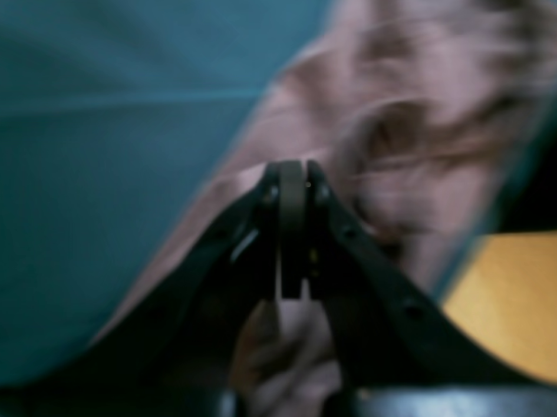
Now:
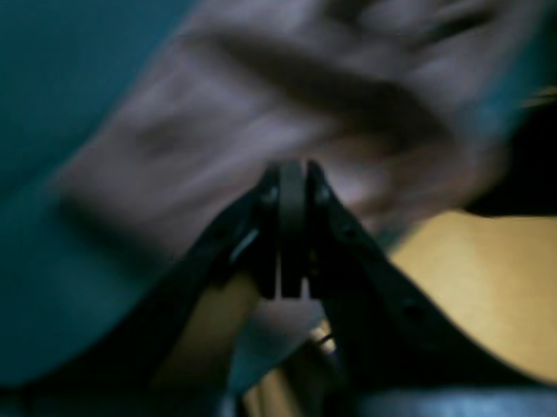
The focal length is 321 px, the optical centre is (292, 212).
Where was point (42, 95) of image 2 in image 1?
[76, 281]
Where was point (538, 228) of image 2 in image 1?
[531, 236]
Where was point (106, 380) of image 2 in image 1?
on the gripper
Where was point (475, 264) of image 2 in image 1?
[478, 281]
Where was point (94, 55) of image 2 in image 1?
[119, 235]
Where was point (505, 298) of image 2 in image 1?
[513, 310]
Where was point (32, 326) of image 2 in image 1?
out of view
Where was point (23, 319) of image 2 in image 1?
out of view
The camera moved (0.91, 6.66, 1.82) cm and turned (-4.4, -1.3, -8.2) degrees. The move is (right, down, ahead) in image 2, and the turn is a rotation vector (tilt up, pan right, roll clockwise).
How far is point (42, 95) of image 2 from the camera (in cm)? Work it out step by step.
In image 1: (76, 281)
Lens distortion: small
Corrected for the turn = (76, 281) rotated by (4.4, 1.3, 8.2) degrees = (83, 225)
Disparity in y = 225 - 95 = 130 px
Pixels from centre = 225 - 212 = 13 px
Depth = (focal length * move down - pixels from centre * move ahead) / disparity = (321 * 6.66 - 13 * 1.82) / 130 = (2137.86 - 23.66) / 130 = 2114.2 / 130 = 16.3 cm
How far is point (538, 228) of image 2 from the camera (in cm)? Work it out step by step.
In image 1: (531, 236)
Lens distortion: small
Corrected for the turn = (531, 236) rotated by (4.4, 1.3, 8.2) degrees = (537, 246)
Disparity in y = 246 - 228 = 18 px
Pixels from centre = 246 - 212 = 34 px
Depth = (focal length * move down - pixels from centre * move ahead) / disparity = (321 * 6.66 - 34 * 1.82) / 18 = (2137.86 - 61.88) / 18 = 2075.98 / 18 = 115.3 cm
